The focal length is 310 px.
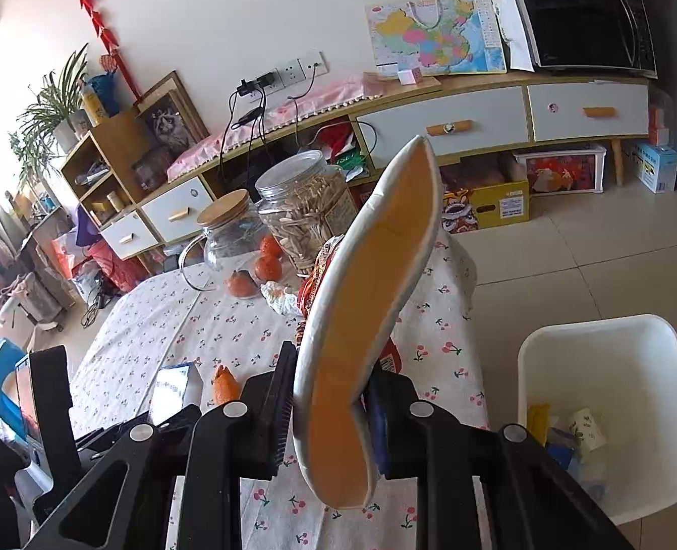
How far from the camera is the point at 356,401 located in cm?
8.9

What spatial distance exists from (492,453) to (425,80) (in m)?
0.92

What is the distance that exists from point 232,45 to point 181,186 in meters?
0.57

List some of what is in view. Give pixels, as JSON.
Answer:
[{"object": "white bin", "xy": [608, 399]}, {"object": "red snack bag", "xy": [318, 279]}]

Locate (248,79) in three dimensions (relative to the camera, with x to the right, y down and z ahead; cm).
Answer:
(-33.0, -73.0, 96.5)

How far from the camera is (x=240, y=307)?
432mm

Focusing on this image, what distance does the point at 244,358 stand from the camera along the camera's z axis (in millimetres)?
354

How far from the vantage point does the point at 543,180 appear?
31.43 inches

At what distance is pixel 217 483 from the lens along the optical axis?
50 mm

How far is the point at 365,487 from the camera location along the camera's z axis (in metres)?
0.09

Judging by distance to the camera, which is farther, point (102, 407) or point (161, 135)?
point (161, 135)

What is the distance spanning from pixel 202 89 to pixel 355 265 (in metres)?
1.30

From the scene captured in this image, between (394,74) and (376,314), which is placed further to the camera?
(394,74)

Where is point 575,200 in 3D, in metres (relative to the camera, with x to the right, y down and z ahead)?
(0.758, -0.237, 0.760)

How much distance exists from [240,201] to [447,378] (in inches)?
12.73

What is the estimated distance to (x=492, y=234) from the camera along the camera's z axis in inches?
31.54

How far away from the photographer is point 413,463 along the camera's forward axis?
0.210ft

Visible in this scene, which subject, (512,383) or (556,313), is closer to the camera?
(512,383)
